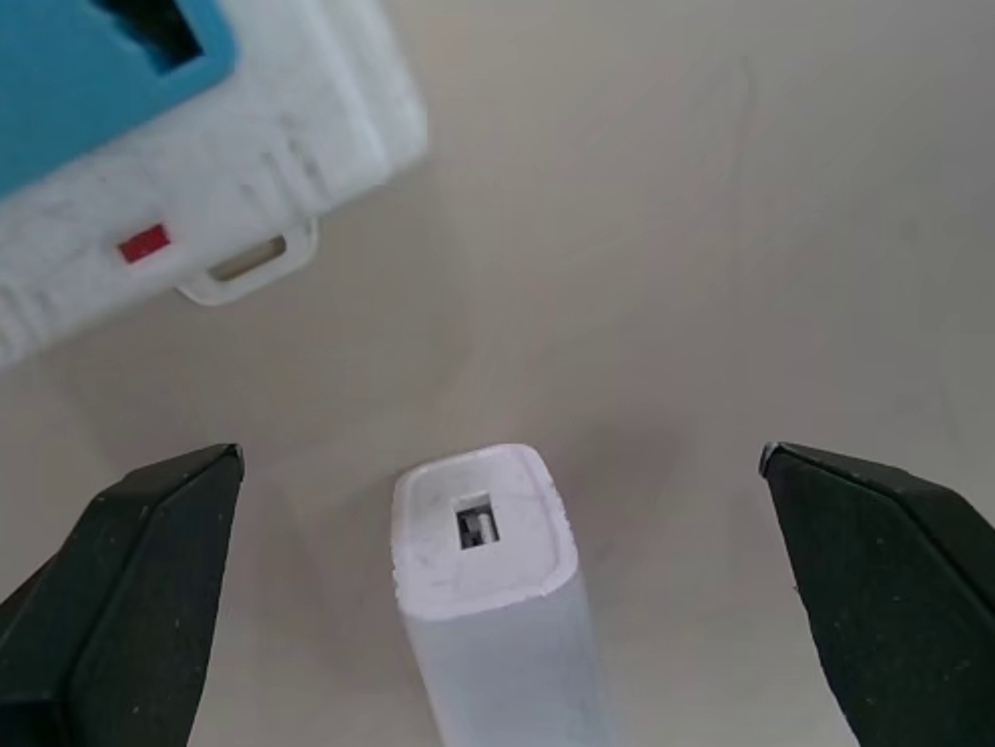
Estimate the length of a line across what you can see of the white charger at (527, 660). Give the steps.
Physical size ~ 2.3 cm
Endpoints: (426, 686), (595, 643)
Apparent size = sqrt((595 - 426)**2 + (686 - 643)**2) = 174 px
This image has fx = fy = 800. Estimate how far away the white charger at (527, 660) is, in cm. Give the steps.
Depth = focal length * physical size / apparent size = 800 * 2.3 / 174 = 10.6 cm
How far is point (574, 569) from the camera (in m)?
0.101
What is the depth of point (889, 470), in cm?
8.5
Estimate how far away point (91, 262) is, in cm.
7.7
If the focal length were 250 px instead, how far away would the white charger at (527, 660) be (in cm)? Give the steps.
Depth = focal length * physical size / apparent size = 250 * 2.3 / 174 = 3.3 cm
